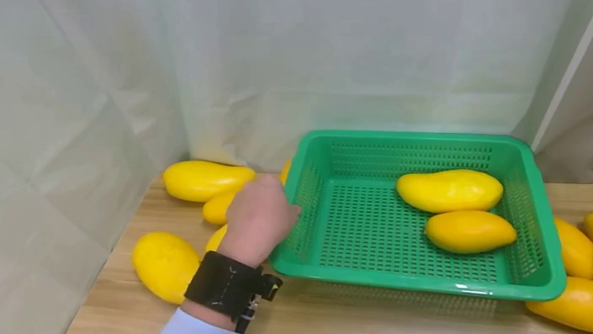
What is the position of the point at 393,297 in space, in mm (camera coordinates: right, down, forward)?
(135, 199, 556)

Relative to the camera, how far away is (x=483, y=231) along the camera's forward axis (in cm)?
53.4

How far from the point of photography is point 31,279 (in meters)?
0.53

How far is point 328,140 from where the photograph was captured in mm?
637

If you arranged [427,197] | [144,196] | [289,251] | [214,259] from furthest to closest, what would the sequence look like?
[144,196]
[427,197]
[289,251]
[214,259]

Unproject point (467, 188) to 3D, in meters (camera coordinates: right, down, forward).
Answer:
(0.255, 0.036, 0.576)

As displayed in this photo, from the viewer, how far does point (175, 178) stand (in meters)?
0.69

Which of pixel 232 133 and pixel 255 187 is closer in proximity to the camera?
pixel 255 187

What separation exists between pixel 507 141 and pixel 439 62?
178 millimetres

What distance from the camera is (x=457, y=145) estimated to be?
1.944ft

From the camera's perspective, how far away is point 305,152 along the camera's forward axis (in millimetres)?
619

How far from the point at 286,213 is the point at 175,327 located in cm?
16.1

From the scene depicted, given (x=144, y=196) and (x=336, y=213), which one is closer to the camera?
(x=336, y=213)

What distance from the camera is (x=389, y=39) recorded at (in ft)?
1.57

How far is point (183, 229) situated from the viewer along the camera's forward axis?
673 millimetres

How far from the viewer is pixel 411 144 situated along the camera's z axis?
0.61 meters

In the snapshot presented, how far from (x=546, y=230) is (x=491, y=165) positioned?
162 millimetres

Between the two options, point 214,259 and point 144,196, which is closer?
point 214,259

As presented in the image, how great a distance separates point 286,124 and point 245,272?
29.4cm

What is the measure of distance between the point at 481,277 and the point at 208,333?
37.3 cm

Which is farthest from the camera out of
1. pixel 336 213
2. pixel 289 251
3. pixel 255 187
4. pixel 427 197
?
pixel 336 213

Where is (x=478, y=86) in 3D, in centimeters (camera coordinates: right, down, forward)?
(25.4, -12.4, 52.7)

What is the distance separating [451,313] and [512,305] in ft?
0.26
